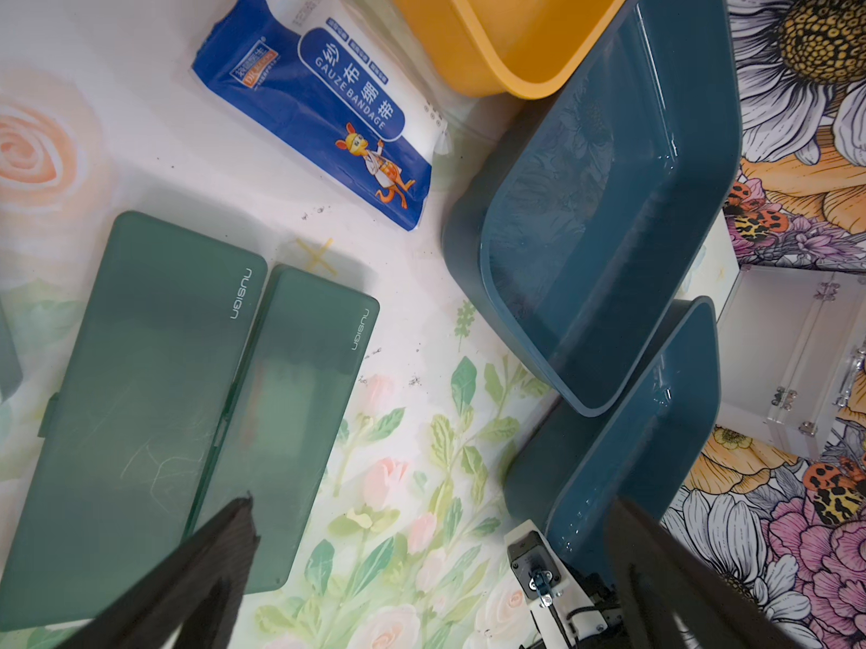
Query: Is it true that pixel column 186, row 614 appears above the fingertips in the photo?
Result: No
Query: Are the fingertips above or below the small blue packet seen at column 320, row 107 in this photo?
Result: Below
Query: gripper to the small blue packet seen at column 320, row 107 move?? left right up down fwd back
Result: Left 62 millimeters, then up 93 millimeters, then forward 165 millimeters
